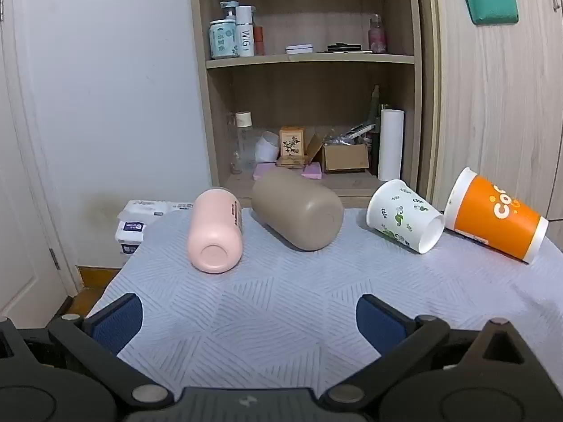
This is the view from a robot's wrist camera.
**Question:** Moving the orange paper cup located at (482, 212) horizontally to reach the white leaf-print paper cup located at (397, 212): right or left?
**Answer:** left

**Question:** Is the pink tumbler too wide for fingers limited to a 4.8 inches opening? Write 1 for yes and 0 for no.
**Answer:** 0

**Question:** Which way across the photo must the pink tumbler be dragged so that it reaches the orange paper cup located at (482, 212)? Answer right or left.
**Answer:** right

